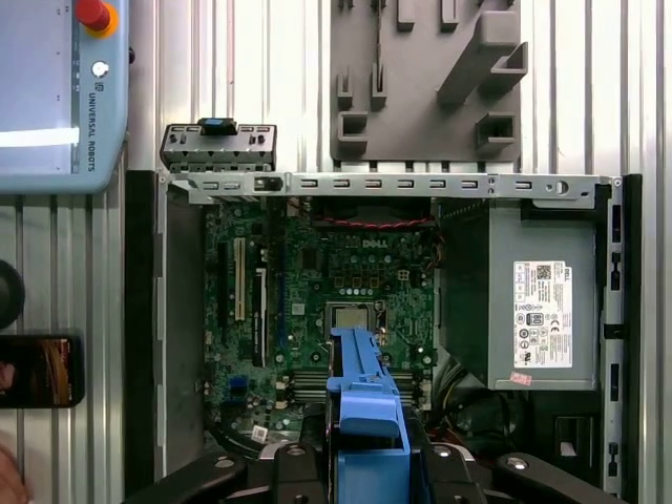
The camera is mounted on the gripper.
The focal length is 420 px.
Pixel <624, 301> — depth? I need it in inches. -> Approx. 11.3 in
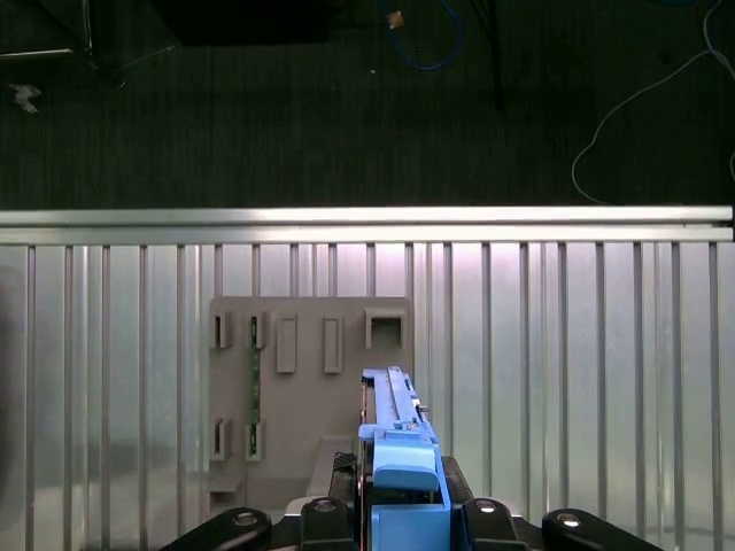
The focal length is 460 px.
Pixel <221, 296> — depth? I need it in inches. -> Approx. 18.2 in
